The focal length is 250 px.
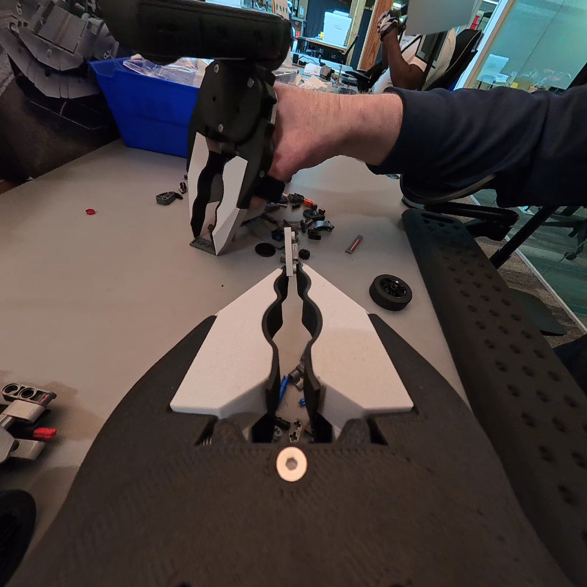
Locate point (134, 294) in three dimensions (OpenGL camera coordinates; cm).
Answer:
(-14.0, -0.1, -21.7)

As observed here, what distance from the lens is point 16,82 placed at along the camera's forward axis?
26.6 cm

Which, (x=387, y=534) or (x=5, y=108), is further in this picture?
(x=5, y=108)

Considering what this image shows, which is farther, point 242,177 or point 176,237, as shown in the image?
point 176,237

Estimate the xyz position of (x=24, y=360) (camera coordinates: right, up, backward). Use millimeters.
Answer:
(-181, -45, -166)

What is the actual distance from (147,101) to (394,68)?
1.588 m

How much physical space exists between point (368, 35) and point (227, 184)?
3951mm

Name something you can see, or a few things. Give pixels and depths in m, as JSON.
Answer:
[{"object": "blue bin", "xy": [149, 105], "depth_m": 0.359}, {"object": "pale table", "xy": [95, 301], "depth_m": 0.205}, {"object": "black wheel", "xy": [390, 292], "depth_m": 0.260}]

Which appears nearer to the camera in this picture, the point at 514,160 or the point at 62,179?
the point at 514,160

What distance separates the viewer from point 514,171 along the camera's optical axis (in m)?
0.284

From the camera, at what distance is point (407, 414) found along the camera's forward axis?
62 millimetres

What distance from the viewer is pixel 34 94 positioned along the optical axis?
11.22 inches

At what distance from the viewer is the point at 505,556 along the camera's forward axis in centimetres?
3.8

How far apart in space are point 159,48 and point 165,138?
1.017ft

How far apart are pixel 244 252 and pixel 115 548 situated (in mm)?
258

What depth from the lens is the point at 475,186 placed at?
0.958 ft

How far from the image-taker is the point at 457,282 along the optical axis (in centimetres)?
28.7

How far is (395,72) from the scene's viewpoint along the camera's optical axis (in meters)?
1.373
